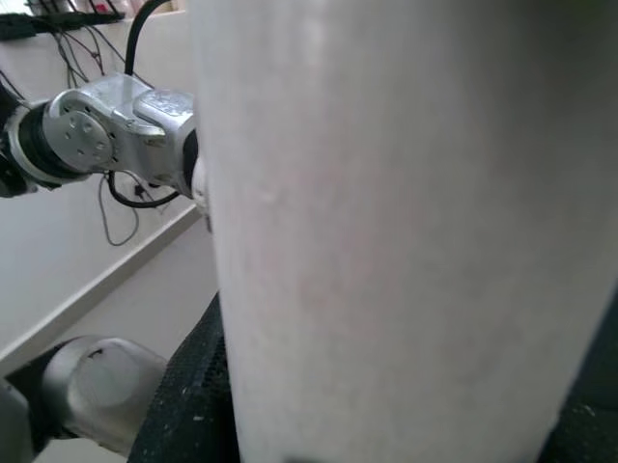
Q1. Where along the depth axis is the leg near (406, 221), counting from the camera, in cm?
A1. 5

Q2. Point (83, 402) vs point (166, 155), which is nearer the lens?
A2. point (166, 155)

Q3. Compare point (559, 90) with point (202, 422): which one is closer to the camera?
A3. point (559, 90)

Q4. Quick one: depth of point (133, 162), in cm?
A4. 27

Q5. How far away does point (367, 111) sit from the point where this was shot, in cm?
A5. 4

